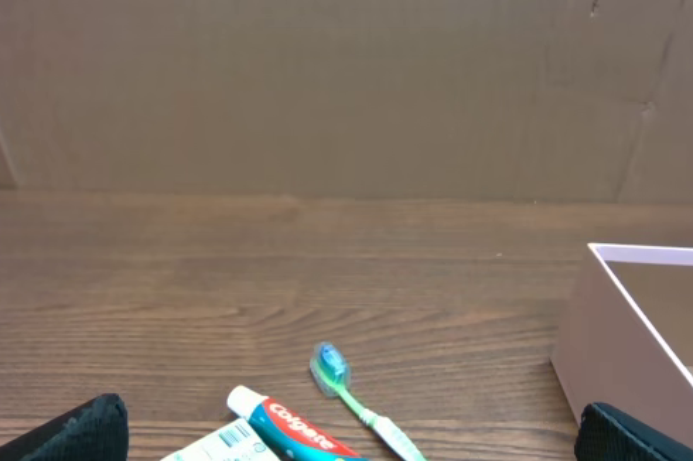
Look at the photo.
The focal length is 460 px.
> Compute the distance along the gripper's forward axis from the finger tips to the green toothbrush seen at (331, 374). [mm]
179 mm
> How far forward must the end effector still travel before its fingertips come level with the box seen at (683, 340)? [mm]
208 mm
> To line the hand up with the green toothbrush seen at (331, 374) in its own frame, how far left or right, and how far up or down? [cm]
1.6 cm left; 14.1 cm down
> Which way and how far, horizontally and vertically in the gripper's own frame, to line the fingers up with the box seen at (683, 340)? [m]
0.246 m right; 0.134 m down
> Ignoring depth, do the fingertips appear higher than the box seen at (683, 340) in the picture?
no
